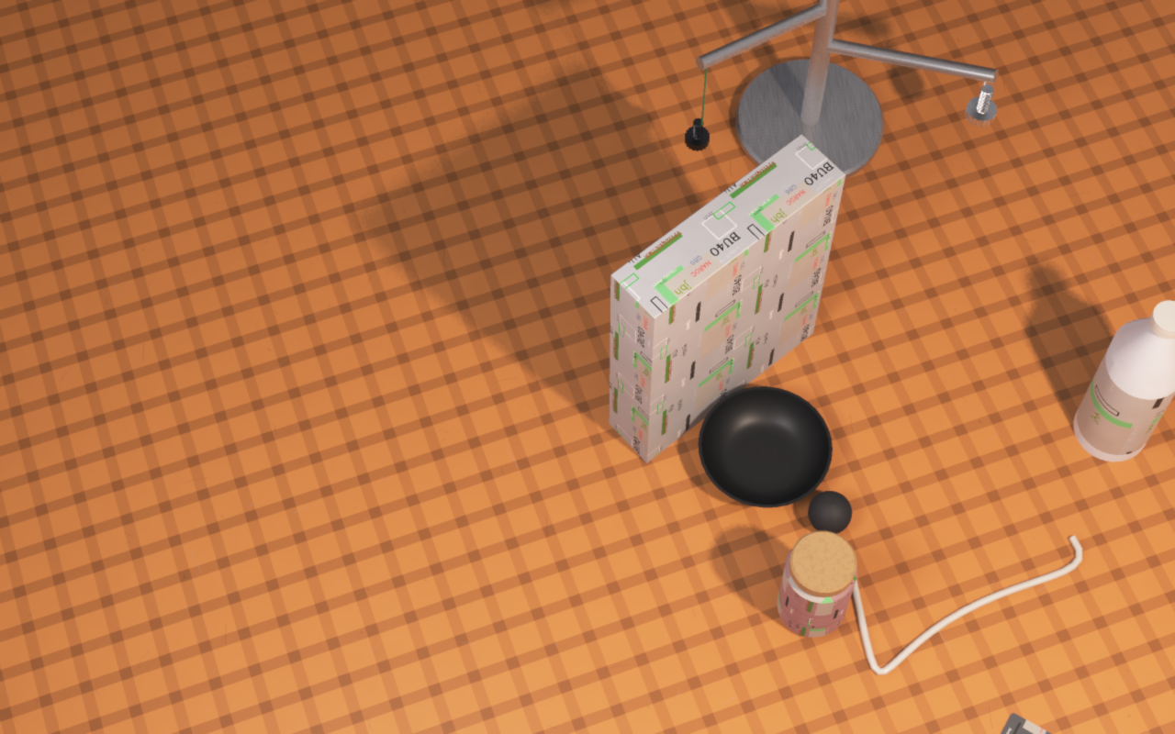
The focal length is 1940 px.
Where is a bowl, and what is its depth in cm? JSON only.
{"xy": [765, 447], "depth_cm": 180.2}
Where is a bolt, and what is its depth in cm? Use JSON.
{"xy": [981, 108], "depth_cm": 181.0}
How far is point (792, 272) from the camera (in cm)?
169.8
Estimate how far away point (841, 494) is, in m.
1.748
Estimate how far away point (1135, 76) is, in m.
1.998
